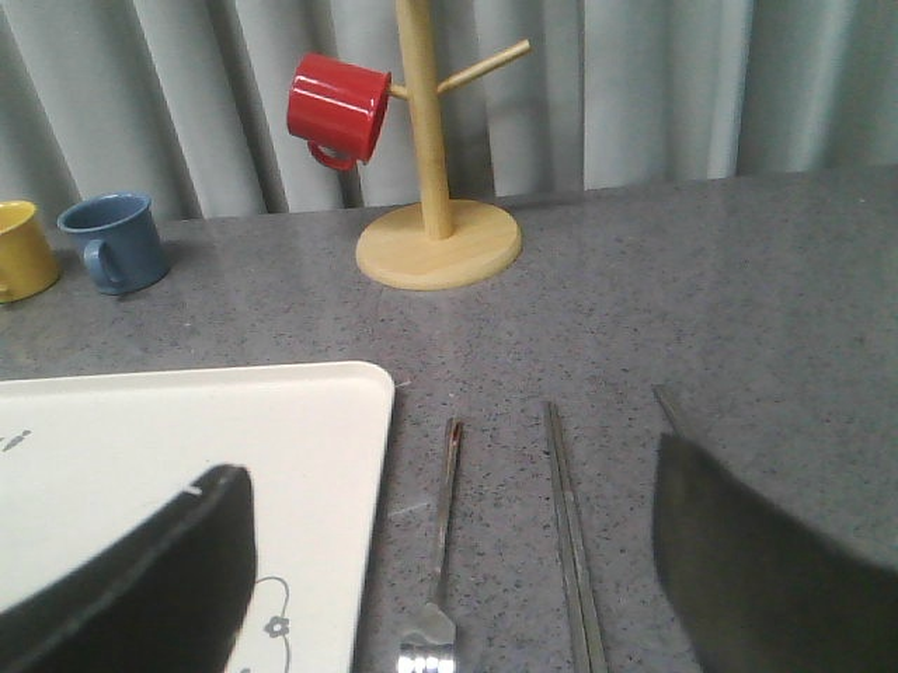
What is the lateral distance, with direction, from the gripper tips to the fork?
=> Left by 1.2cm
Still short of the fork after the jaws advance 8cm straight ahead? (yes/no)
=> Yes
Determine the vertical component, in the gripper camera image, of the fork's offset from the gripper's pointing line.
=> Down by 17.7cm
